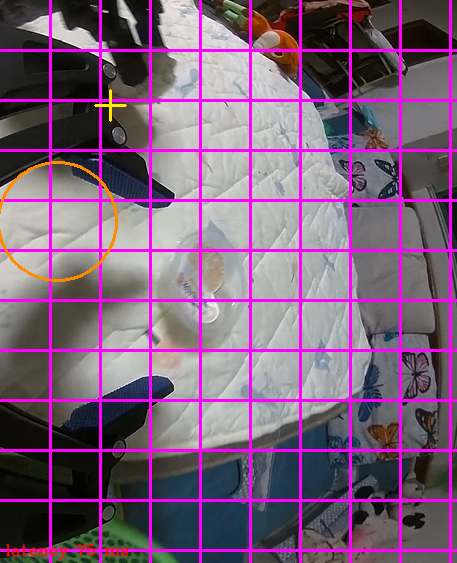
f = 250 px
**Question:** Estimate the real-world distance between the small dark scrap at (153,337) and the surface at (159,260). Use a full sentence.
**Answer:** The 3D distance between the small dark scrap at (153,337) and the surface at (159,260) comes to 5.5 centimetres.

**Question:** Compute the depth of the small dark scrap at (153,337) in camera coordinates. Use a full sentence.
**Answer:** The camera is separated from the small dark scrap at (153,337) by 16.3 centimetres.

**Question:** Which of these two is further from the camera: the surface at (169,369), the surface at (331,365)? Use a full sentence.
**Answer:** Of the surface at (169,369) and the surface at (331,365), the one farther from the camera is the surface at (331,365).

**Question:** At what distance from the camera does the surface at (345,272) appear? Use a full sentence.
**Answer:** The z-distance from the camera to the surface at (345,272) is 40.6 centimetres.

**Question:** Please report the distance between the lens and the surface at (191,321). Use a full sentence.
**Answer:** In camera coordinates, the surface at (191,321) has a depth of 15.9 centimetres.

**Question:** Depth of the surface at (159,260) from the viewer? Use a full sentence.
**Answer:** The depth at the surface at (159,260) is 17.9 centimetres.

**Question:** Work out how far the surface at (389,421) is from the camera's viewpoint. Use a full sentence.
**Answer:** From where the picture was taken, the surface at (389,421) is about 70.9 centimetres away.

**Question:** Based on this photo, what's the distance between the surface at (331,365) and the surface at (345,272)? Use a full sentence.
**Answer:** A string stretched from the surface at (331,365) to the surface at (345,272) would measure 17.4 centimetres.

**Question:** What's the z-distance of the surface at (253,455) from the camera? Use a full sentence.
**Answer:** From the viewpoint of this photo, the surface at (253,455) is 56.2 centimetres away.

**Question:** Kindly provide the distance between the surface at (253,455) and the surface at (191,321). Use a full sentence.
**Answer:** Taking depth into account, the surface at (253,455) and the surface at (191,321) are 60.7 centimetres apart.

